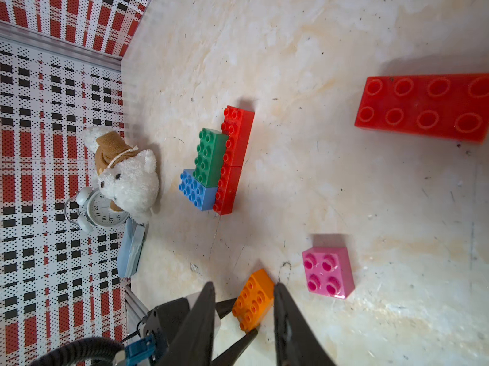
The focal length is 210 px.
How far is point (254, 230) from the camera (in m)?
0.252
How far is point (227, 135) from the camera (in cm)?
25.4
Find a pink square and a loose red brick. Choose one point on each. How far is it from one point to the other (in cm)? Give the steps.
Pink square: at (327, 272), depth ≈ 16.3 cm
Loose red brick: at (429, 106), depth ≈ 12.0 cm
Difference across the image ≈ 11.6 cm
Depth difference = 16.3 - 12.0 = 4.3 cm
Total distance = √(difference across the image² + depth difference²) = √(11.6² + 4.3²) = 12.4 cm
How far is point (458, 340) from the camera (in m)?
0.126
